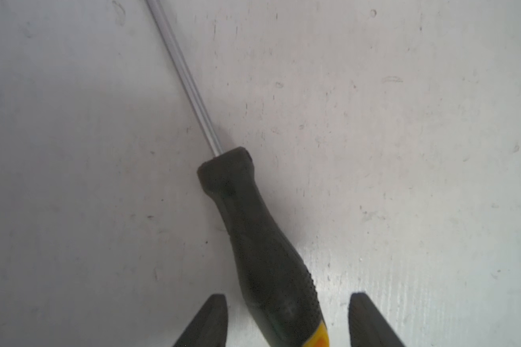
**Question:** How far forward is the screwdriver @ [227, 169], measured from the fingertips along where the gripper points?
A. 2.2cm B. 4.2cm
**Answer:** A. 2.2cm

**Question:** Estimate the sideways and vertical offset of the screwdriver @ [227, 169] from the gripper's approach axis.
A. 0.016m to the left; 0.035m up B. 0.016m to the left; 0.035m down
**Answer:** A. 0.016m to the left; 0.035m up

